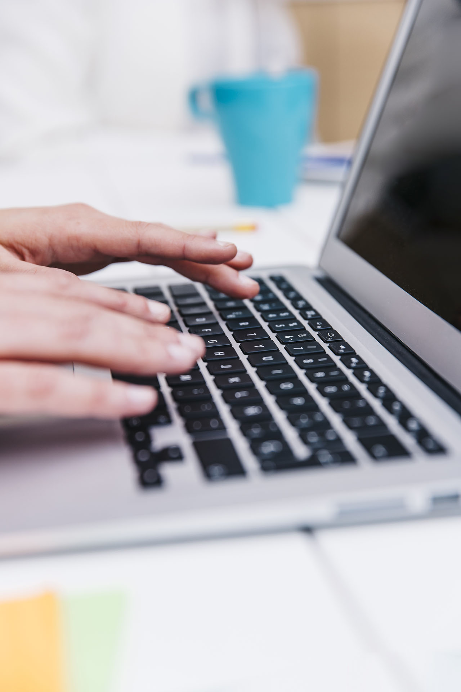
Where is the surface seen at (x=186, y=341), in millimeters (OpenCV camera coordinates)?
(-23, -2, 325)

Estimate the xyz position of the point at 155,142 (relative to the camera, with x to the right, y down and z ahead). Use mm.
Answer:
(-184, -500, 1546)

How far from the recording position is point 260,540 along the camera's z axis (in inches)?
10.4

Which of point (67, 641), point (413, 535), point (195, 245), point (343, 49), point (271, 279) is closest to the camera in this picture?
point (67, 641)

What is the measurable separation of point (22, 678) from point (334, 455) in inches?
5.7

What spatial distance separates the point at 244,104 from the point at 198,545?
2.13 feet

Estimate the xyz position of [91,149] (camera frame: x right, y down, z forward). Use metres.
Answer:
(-0.31, -0.44, 1.42)

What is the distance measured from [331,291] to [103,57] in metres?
1.58

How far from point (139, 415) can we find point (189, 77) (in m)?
1.74

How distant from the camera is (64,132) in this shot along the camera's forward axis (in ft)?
5.01

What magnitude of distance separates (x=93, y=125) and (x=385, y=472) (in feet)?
5.52

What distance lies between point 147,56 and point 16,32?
16.0 inches

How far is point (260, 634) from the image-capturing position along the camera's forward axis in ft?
0.74

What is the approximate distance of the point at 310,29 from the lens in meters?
2.12

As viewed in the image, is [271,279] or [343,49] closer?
[271,279]

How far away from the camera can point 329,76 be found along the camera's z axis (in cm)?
213

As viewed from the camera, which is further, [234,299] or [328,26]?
[328,26]

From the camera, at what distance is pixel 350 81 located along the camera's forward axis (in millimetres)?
2117

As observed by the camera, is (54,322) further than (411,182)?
No

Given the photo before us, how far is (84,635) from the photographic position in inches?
8.9

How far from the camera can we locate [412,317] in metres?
0.39

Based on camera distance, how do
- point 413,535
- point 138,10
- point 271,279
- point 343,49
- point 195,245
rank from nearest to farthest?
point 413,535 → point 195,245 → point 271,279 → point 138,10 → point 343,49

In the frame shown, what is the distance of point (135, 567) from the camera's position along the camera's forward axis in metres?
0.25
